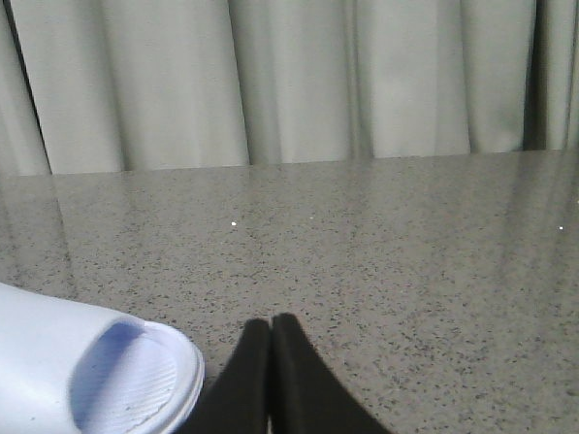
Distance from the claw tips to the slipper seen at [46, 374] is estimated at 12.2cm.
